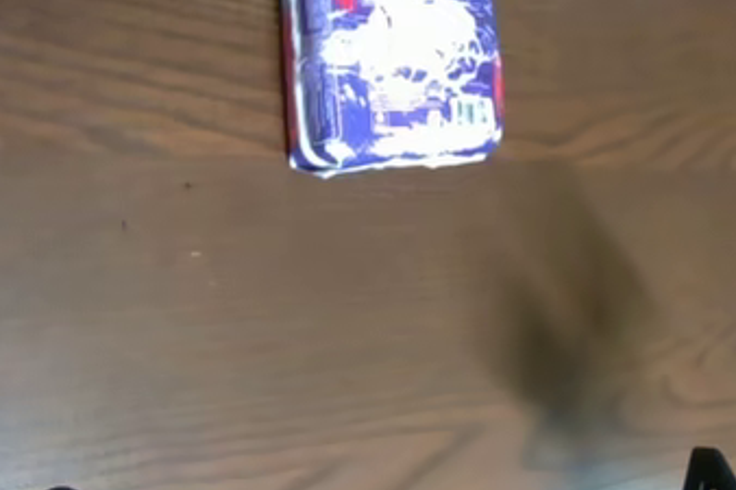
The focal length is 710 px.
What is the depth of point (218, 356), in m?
0.38
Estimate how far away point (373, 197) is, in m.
0.44
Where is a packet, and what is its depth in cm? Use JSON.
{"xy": [390, 44], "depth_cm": 36.8}
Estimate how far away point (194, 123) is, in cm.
37.0
